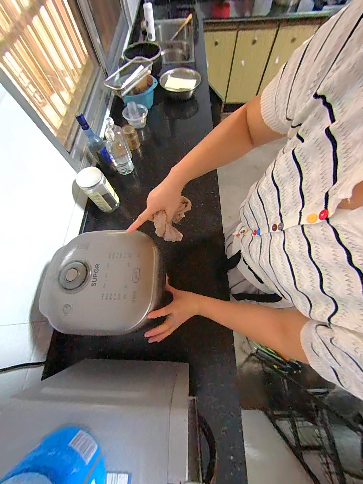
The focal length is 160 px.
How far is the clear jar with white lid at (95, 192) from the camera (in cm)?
67.9
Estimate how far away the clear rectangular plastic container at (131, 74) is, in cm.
91.4
